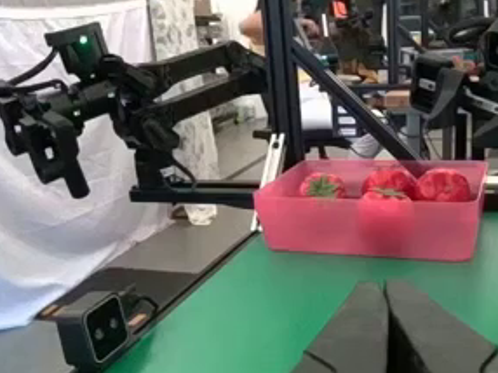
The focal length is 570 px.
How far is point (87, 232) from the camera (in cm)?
310.8
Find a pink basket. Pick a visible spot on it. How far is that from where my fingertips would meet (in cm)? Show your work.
Where the fingertips would meet: at (371, 311), depth ≈ 10.9 cm
Pink basket: at (310, 225), depth ≈ 65.0 cm
Ahead = object depth - fingertip depth = 65.0 - 10.9 = 54.1 cm
Right of the fingertips ≈ -1.6 cm
Down from the fingertips ≈ -0.5 cm
Total distance = √(ahead² + right² + down²) = √(54.1² + (-1.6)² + (-0.5)²) = 54.1 cm
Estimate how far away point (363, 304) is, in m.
0.095
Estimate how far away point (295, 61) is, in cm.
84.0
